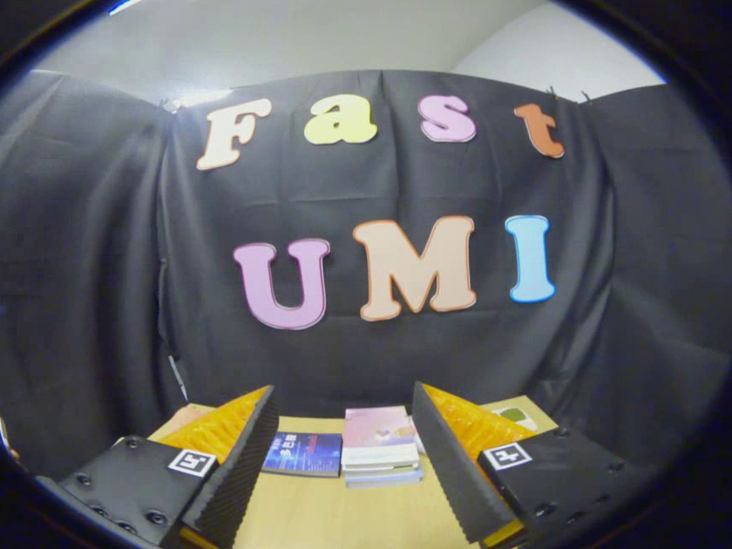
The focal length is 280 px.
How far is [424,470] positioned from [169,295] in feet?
3.229

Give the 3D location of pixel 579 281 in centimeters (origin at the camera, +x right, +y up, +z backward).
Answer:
(74.0, -1.8, -75.1)

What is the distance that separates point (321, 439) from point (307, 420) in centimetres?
14.7

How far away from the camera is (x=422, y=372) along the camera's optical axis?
0.796m

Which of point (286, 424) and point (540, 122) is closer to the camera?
point (286, 424)

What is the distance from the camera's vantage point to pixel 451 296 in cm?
78.6

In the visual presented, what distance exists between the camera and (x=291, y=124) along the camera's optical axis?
79.7cm

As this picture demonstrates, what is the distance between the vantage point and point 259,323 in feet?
2.676

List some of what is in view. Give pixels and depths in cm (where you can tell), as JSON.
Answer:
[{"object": "black cloth wall", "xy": [79, 291]}, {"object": "flat dark blue book", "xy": [303, 454], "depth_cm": 49.1}, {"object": "table", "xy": [342, 528]}]

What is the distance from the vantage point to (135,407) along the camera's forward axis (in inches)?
23.32

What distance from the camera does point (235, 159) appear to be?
2.614ft

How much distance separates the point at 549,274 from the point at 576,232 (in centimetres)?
21.5

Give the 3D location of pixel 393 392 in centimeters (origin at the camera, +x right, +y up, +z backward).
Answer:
(9.3, -42.9, -80.8)

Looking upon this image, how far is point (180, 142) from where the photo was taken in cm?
78.8

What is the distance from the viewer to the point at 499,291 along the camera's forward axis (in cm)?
78.4

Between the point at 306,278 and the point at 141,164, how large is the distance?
0.809 meters

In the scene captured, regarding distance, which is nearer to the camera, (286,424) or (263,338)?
(286,424)
